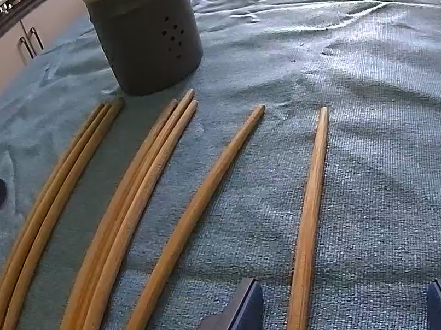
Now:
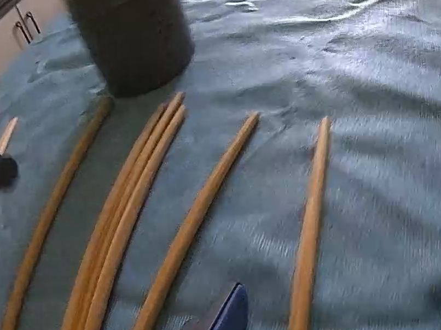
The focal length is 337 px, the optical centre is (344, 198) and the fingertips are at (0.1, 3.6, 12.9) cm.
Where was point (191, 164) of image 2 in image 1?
[201, 150]
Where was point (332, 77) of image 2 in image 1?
[330, 75]
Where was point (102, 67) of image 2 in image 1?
[115, 68]
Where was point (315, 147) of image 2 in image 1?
[316, 132]
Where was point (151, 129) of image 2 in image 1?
[164, 120]
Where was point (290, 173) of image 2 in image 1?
[293, 154]
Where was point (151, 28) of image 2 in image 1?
[164, 35]
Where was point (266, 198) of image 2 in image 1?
[271, 175]
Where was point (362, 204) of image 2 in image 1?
[358, 178]
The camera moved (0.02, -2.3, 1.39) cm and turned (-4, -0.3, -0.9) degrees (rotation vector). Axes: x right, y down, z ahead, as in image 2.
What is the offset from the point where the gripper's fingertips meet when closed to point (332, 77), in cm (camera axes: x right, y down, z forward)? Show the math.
In image 1: (330, 75)
Lens distortion: small
Corrected for the turn = (330, 75) rotated by (4, 0.3, 0.9) degrees = (334, 47)
Disparity in y = 47 - 77 = -30 px
Pixels from centre = 47 - 198 = -151 px
Depth = (focal length × move down - pixels from centre × move ahead) / disparity = (337 × (-2.3) - (-151) × 1.39) / (-30) = (-775.1 - (-209.89)) / (-30) = -565.21 / (-30) = 18.8 cm
Right of the camera ≈ -0.7 cm
Down from the camera ≈ -7.1 cm
From the fingertips = (right, down, depth) - fingertips = (-0.7, -7.1, 18.8) - (0.1, 3.6, 12.9) = (-0.8, -10.7, 5.9) cm
Would closing now pinch that exact spot? no
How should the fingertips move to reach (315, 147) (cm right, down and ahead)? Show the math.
In image 1: (316, 132)
Lens distortion: small
Corrected for the turn = (316, 132) rotated by (4, 0.3, 0.9) degrees = (319, 107)
Disparity in y = 107 - 147 = -40 px
Pixels from centre = 107 - 198 = -91 px
Depth = (focal length × move down - pixels from centre × move ahead) / disparity = (337 × (-2.3) - (-91) × 1.39) / (-40) = (-775.1 - (-126.49)) / (-40) = -648.61 / (-40) = 16.2 cm
Right of the camera = (x - centre x) × depth / focal length = (315 - 344) × 16.2 / 337 = -1.4 cm
Down from the camera = (y - centre y) × depth / focal length = (147 - 198) × 16.2 / 337 = -2.5 cm
From the fingertips = (right, down, depth) - fingertips = (-1.4, -2.5, 16.2) - (0.1, 3.6, 12.9) = (-1.5, -6.1, 3.3) cm
Would closing now pinch that exact spot? no
